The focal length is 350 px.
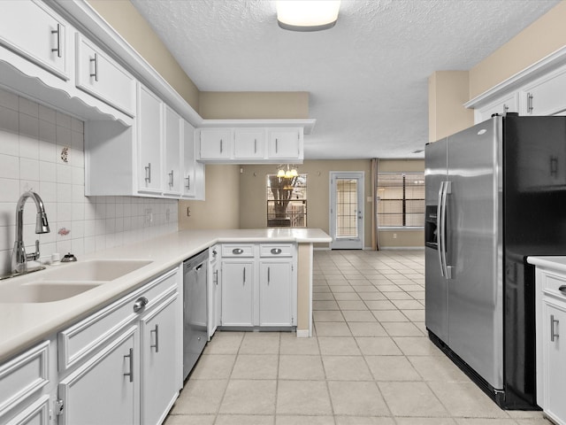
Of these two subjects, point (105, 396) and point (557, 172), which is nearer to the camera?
point (105, 396)

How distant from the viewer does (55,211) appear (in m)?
1.94

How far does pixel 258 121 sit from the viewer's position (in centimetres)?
383

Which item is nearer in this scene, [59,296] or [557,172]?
[59,296]

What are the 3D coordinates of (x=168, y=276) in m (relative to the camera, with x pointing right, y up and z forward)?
(-0.66, -0.37, 2.00)

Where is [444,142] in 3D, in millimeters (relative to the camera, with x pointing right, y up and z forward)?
(1288, 554, 2781)

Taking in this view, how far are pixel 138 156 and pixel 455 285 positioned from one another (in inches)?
96.4

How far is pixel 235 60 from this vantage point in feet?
10.6

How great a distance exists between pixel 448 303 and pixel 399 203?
7.59 m

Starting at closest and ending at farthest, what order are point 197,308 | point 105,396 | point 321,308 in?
1. point 105,396
2. point 197,308
3. point 321,308

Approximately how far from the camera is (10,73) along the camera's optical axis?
1359mm

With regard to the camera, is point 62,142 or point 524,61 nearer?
point 62,142

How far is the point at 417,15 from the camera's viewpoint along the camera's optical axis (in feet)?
8.15

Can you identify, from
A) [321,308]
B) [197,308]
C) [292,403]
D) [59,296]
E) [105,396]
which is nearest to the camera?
[105,396]

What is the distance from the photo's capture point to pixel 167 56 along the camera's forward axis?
303cm

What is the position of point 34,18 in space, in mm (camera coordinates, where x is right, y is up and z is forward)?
(-958, 747, 1342)

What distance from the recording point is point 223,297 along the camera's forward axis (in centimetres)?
336

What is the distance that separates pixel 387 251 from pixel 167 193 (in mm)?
7696

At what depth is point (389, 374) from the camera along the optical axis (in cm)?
254

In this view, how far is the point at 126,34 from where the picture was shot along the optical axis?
2275 mm

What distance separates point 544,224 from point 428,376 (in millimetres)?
1296

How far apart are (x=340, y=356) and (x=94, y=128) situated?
250 cm

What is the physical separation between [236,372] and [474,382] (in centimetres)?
168
